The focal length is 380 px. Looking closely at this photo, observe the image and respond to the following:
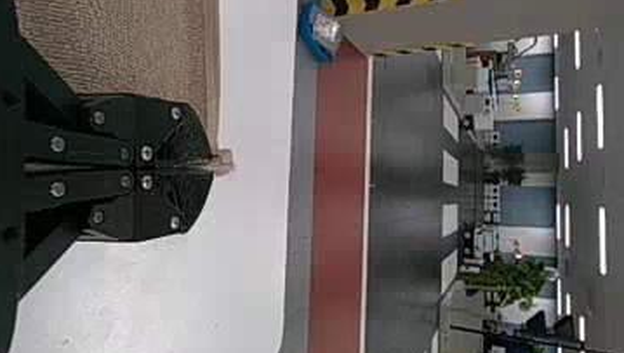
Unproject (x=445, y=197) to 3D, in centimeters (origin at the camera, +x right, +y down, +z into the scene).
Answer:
(235.9, 36.5, 648.8)

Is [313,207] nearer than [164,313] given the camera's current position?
No

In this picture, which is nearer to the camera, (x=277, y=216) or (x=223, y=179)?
(x=223, y=179)

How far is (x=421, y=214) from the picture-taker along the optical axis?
480.4 cm

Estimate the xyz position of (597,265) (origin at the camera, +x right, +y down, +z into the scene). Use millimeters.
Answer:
(5904, 1842, 7391)

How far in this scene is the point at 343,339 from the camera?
2613 mm

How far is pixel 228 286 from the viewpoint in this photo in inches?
13.07

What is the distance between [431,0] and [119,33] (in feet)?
6.749

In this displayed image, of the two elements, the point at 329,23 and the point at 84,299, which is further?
the point at 329,23

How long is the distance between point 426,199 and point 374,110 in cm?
233.6

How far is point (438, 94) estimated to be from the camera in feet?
19.525

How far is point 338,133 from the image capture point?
8.261 ft

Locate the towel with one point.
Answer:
(122, 37)

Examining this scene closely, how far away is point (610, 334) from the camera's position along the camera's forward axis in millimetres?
6269

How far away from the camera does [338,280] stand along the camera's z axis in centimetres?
254.7

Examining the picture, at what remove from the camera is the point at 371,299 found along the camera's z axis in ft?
10.255

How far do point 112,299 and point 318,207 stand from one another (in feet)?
6.695

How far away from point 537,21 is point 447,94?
4.632m
